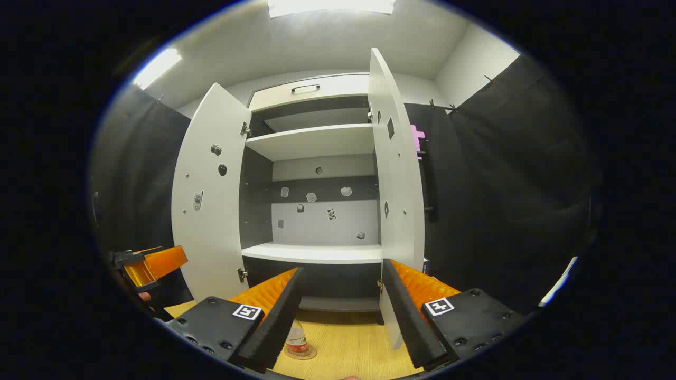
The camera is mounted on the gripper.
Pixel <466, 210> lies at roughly 861 millimeters from the camera.
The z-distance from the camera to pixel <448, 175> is 926 millimeters.
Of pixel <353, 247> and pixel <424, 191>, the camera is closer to pixel <353, 247>.
